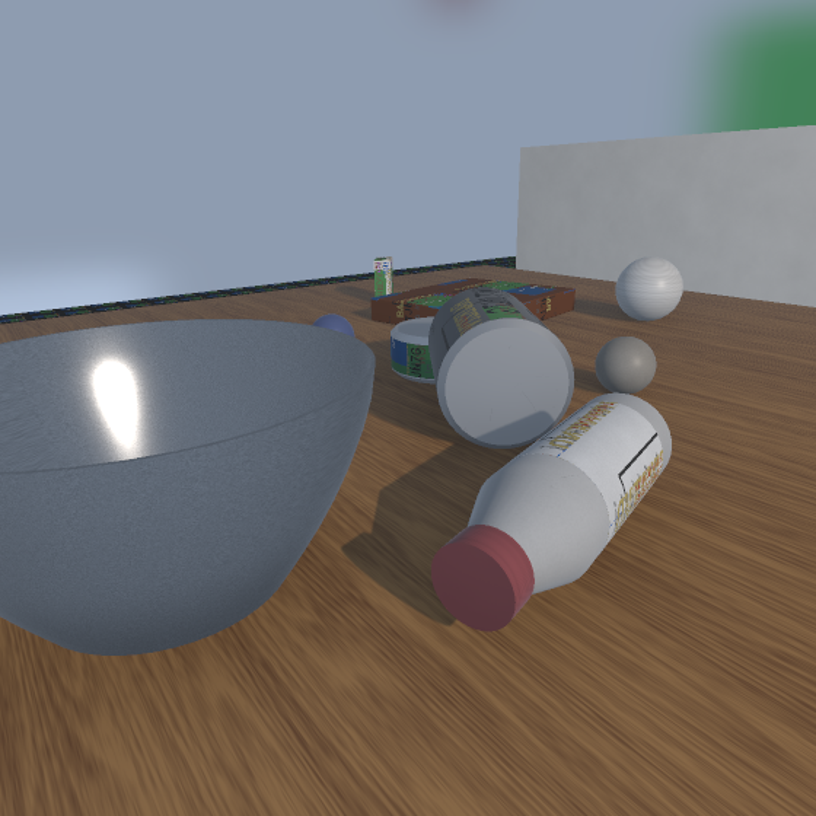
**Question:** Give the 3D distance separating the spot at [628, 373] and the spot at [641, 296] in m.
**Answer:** 0.243 meters

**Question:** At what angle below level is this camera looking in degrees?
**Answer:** 20°

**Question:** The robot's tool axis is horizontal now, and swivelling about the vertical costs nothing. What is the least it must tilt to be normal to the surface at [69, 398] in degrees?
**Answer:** 21°

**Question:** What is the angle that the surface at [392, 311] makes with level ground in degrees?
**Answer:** 90°

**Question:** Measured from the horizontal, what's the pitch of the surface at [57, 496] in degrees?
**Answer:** 82°

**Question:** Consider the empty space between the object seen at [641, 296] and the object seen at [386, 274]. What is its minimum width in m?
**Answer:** 0.264 meters

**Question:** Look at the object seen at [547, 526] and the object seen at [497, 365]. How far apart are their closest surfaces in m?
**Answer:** 0.027 meters

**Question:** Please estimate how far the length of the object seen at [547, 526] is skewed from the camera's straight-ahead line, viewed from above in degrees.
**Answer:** 36°

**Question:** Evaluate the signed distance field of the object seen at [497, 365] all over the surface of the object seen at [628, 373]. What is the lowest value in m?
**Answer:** 0.042 meters

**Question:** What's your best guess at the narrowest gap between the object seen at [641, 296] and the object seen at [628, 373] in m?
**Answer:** 0.203 meters

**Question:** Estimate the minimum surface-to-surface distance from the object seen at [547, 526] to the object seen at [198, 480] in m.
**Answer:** 0.039 meters

